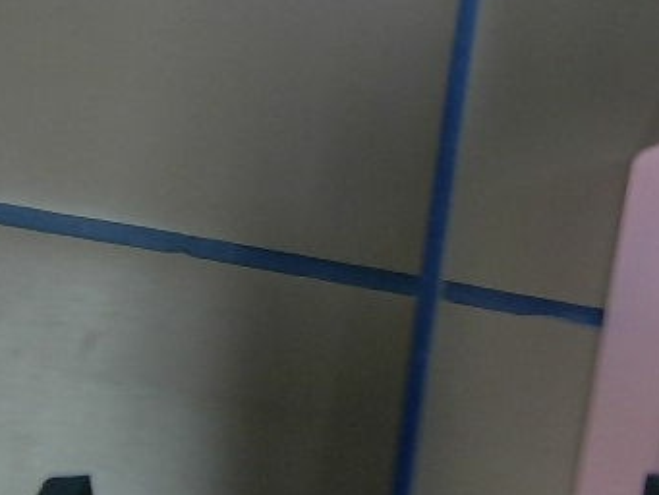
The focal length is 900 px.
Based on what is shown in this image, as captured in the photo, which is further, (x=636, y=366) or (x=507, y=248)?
(x=507, y=248)

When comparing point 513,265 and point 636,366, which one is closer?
point 636,366

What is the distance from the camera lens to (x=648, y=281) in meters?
0.409

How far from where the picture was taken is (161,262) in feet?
1.408

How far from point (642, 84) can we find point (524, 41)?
0.064 meters

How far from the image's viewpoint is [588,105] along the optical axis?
446 millimetres

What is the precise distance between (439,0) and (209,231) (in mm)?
160

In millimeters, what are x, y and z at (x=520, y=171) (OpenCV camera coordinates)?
(95, -38, 444)

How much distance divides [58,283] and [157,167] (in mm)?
72

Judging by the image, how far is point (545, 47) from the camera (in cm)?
44.3

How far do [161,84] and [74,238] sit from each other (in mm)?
85

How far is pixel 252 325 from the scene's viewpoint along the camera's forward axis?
435 millimetres

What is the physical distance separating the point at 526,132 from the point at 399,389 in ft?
0.462

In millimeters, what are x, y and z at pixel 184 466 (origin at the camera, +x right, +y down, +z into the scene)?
(-69, 104, 435)

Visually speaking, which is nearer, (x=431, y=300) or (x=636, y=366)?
(x=636, y=366)

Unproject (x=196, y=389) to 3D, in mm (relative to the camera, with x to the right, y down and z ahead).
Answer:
(-64, 67, 434)

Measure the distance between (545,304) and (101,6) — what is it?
0.856 feet

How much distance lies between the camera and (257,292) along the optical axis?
43.5 centimetres

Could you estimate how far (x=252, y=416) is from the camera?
0.437m

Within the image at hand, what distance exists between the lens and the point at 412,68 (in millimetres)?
437

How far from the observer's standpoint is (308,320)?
17.23 inches
